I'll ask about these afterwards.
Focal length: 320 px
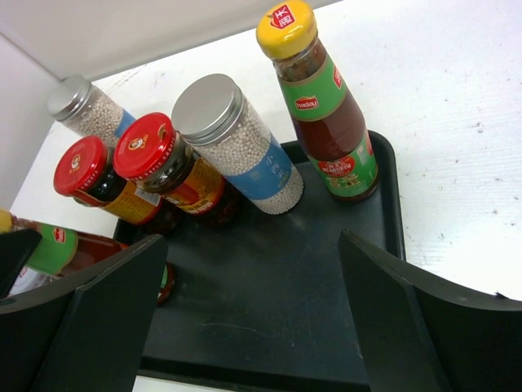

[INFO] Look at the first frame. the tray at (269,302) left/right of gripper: right
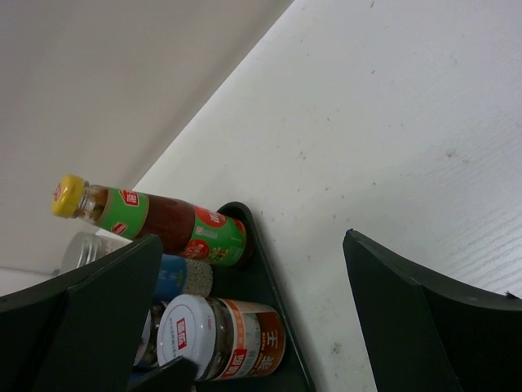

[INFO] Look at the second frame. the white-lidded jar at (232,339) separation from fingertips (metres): 0.12
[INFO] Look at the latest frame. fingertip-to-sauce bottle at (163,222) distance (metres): 0.15
